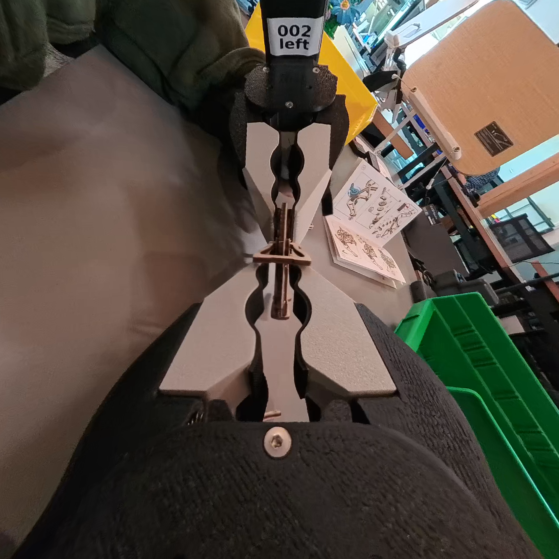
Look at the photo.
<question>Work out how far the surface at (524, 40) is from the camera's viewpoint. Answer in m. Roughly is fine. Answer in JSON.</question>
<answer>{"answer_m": 0.49}</answer>
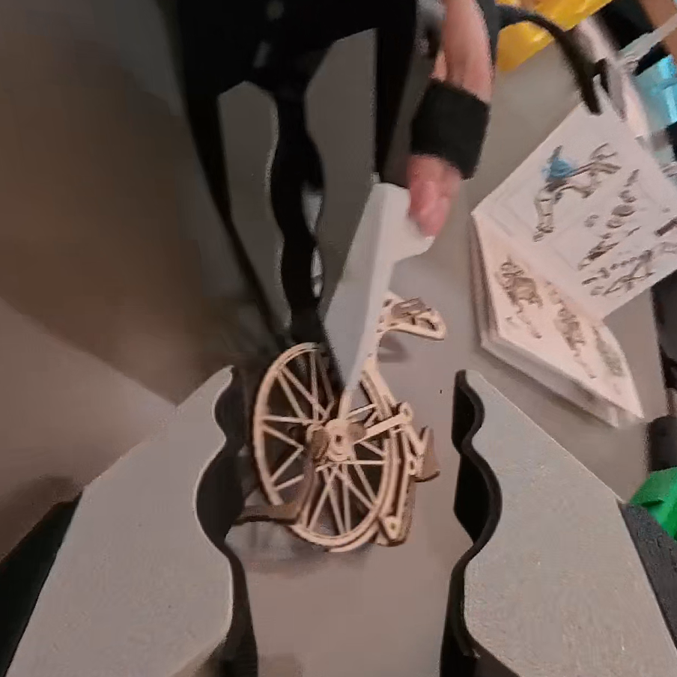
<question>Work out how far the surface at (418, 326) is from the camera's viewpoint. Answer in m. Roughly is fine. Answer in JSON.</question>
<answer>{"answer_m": 0.25}</answer>
